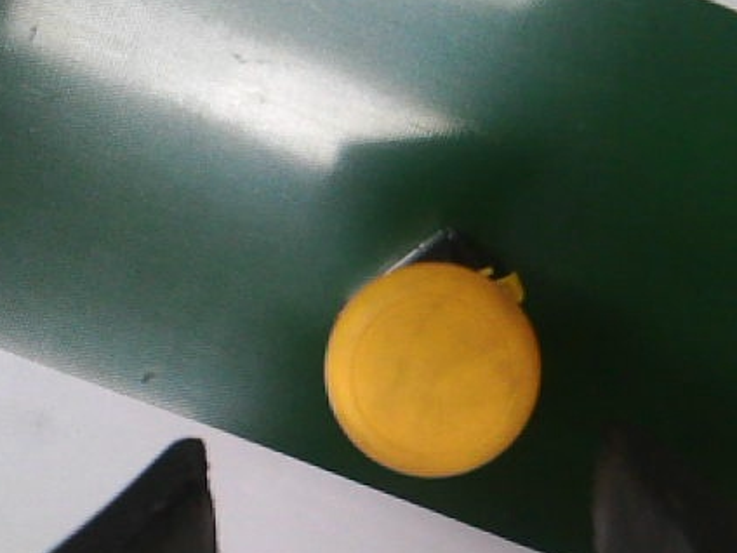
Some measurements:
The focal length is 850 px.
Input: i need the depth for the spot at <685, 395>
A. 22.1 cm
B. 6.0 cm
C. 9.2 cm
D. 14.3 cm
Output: A. 22.1 cm
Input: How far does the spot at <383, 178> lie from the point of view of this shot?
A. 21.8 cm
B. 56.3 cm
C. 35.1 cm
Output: A. 21.8 cm
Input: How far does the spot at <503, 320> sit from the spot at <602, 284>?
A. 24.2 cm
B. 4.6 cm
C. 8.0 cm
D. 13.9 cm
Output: C. 8.0 cm
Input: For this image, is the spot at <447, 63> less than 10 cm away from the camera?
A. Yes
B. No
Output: B. No
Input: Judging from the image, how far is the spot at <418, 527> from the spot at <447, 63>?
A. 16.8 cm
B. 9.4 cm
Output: A. 16.8 cm
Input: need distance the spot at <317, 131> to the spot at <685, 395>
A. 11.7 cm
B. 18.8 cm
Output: A. 11.7 cm
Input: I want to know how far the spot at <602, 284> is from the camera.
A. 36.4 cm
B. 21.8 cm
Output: B. 21.8 cm
